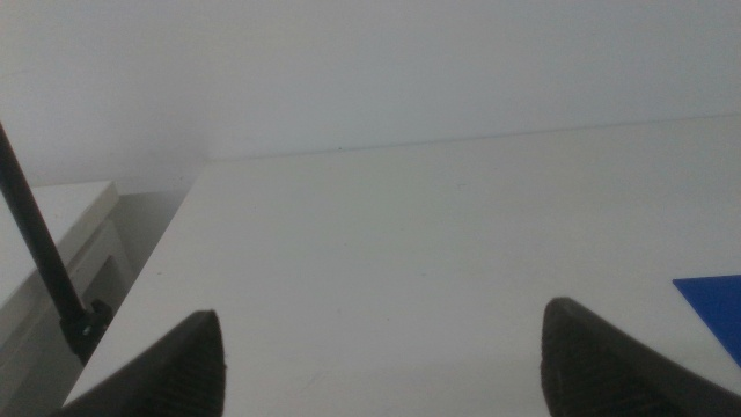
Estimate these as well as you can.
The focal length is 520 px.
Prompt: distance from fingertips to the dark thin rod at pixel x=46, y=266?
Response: 41.2 cm

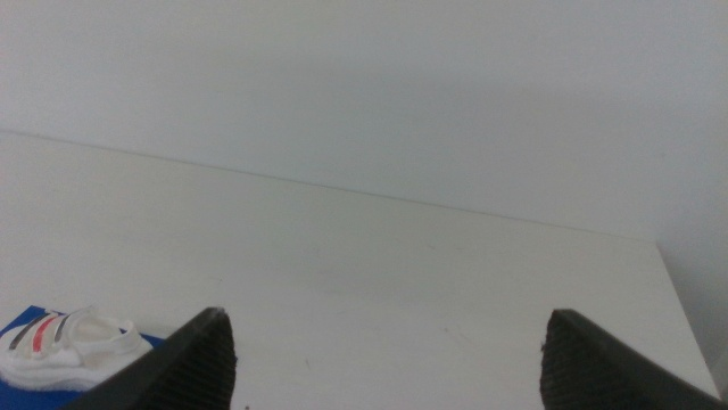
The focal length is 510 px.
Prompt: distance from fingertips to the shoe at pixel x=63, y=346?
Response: 34.2 cm

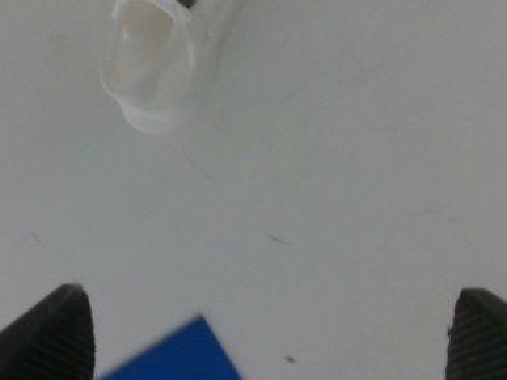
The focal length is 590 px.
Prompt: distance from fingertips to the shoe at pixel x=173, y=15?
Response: 17.7 cm

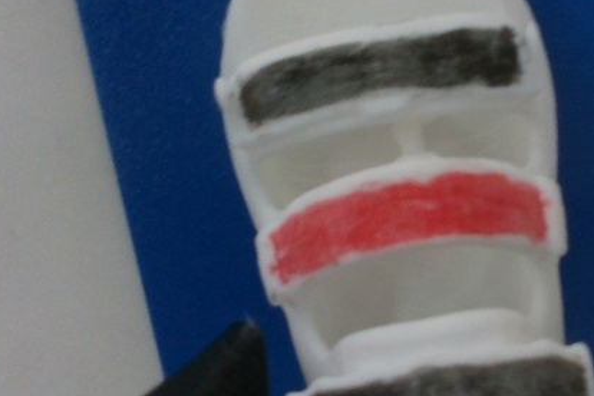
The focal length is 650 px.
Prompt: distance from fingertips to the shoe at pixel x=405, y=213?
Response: 4.6 cm

